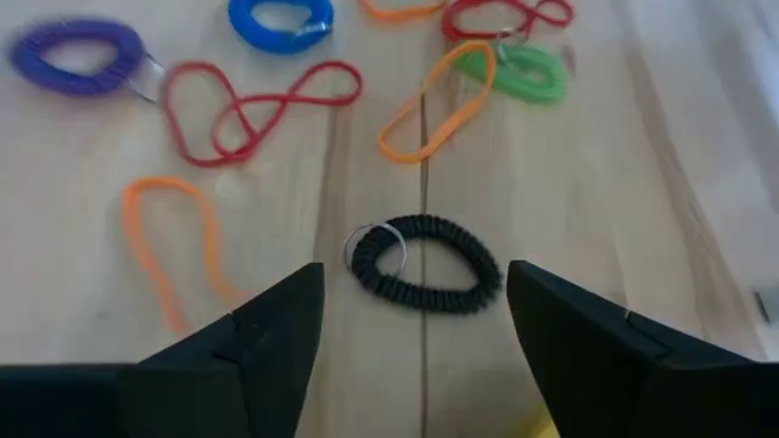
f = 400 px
Input: How far from the tips of my gripper is the green coil at pixel (x=530, y=73)?
a) 152 millimeters b) 312 millimeters c) 639 millimeters
Output: a)
Input: Which do the jaws come closer to, the blue coil at pixel (x=281, y=21) or the purple coil at pixel (x=77, y=56)?
a) the purple coil b) the blue coil
Output: b)
